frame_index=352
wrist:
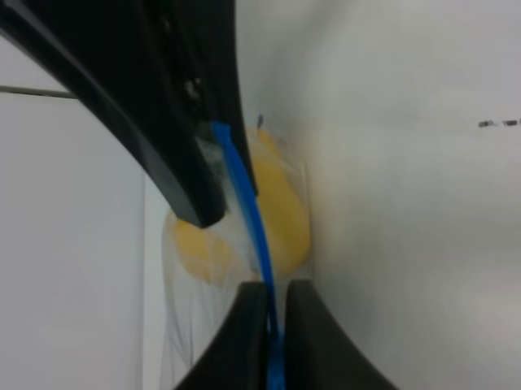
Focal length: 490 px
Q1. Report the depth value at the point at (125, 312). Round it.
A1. 44 cm

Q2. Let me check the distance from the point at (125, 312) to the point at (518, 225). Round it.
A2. 36 cm

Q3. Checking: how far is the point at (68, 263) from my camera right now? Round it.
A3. 43 cm

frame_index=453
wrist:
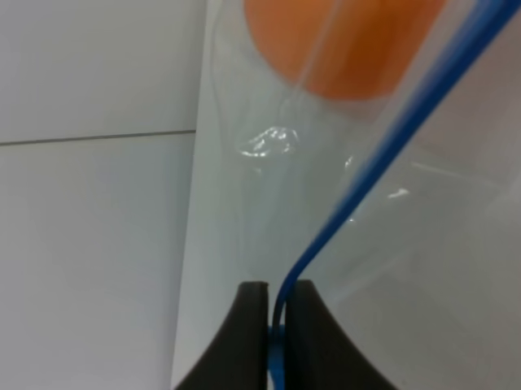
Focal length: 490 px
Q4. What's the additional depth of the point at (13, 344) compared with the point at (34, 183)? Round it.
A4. 8 cm

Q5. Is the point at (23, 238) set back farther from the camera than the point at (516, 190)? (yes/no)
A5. yes

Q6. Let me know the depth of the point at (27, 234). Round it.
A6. 44 cm

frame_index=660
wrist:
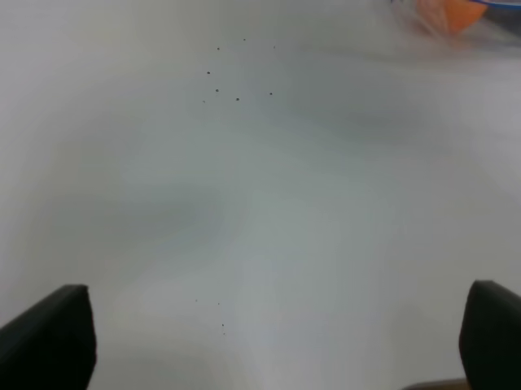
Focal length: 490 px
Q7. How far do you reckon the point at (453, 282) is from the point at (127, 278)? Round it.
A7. 21 cm

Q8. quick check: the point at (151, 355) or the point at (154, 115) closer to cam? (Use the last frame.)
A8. the point at (151, 355)

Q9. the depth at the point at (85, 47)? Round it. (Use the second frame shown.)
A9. 33 cm

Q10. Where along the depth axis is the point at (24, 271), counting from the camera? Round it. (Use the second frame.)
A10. 46 cm

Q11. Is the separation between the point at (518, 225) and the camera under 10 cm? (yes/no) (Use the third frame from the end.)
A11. no

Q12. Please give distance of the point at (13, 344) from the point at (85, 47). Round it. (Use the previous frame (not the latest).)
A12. 33 cm

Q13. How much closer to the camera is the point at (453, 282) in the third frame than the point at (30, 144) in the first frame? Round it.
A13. 11 cm

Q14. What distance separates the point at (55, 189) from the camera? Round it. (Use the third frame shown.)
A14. 39 cm

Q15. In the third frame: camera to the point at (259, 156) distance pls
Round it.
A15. 40 cm

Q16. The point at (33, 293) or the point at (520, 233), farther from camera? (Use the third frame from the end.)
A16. the point at (33, 293)

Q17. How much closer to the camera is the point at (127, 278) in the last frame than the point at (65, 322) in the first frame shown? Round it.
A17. 8 cm

